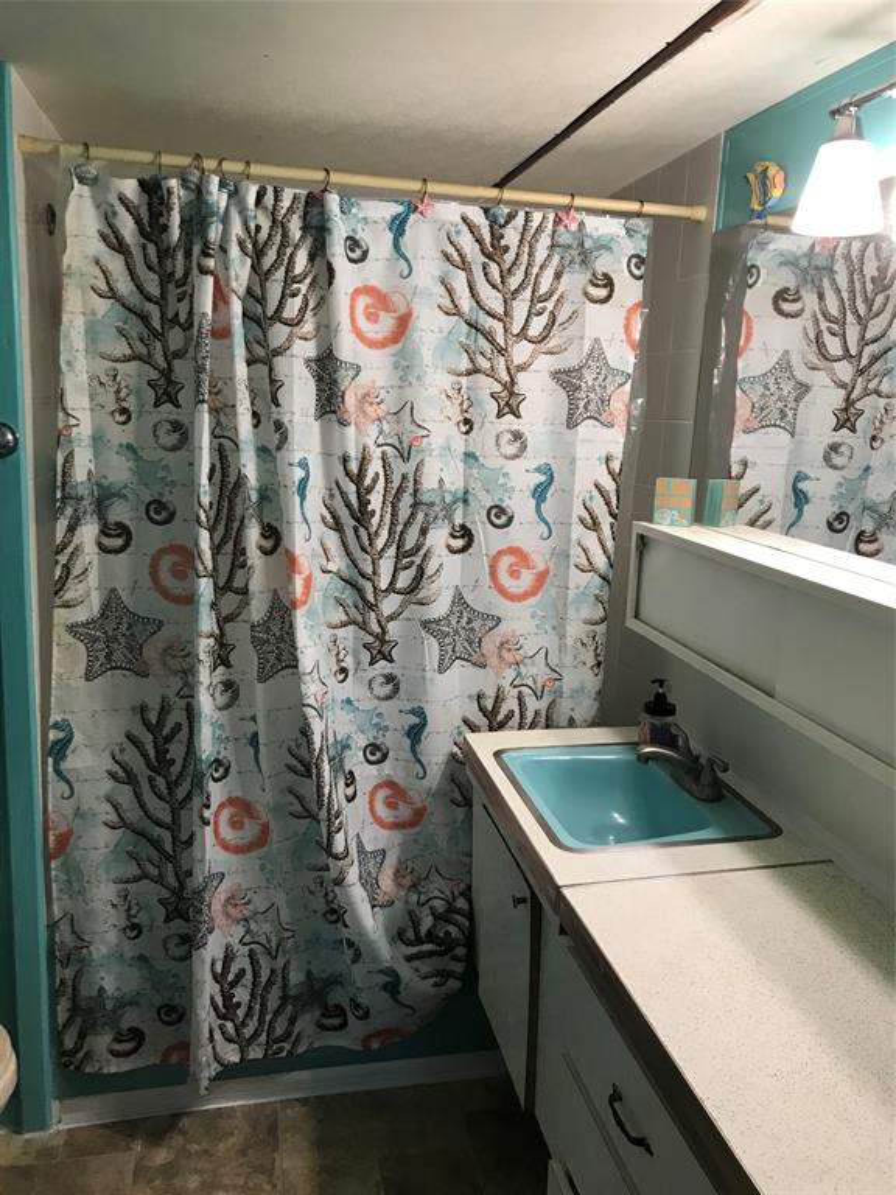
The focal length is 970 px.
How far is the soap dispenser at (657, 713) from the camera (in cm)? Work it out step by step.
Edges: (662, 678), (656, 746)
Real span ≈ 15.2 cm
Span in the image = sqrt((662 - 656)^2 + (746 - 678)^2) = 68 px
Depth = focal length * real span / span in the image = 970 * 15.2 / 68 = 216.8 cm
